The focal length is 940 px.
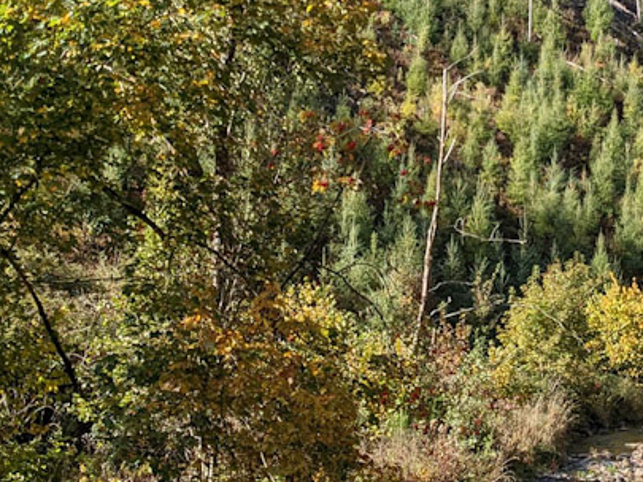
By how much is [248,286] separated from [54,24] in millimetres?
2455

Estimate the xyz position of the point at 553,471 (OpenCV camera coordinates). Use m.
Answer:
(4.38, 4.36, 17.08)

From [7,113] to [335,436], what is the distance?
3147 mm

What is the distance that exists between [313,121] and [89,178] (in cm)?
202

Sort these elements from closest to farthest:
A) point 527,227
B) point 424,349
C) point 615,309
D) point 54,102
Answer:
point 54,102, point 424,349, point 615,309, point 527,227

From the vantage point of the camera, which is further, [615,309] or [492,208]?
[492,208]

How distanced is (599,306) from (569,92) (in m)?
24.6

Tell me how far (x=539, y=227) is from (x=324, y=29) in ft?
102

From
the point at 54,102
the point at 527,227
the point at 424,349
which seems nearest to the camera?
the point at 54,102

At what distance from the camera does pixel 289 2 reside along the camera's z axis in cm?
785

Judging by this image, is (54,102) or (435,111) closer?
(54,102)

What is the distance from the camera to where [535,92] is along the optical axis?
4615cm

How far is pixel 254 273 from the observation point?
750cm

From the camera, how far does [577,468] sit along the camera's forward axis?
17671 mm

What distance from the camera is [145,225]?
753 centimetres

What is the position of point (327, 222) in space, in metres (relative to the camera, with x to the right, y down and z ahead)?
(0.09, -0.15, 8.40)

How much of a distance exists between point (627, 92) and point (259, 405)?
152 feet

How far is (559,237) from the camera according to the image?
124ft

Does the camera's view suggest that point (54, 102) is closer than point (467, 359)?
Yes

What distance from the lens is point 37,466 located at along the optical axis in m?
7.00

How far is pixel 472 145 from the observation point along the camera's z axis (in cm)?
4130

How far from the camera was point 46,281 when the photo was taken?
8311 mm

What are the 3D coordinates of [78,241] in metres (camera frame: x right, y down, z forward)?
(-1.97, 0.03, 8.40)
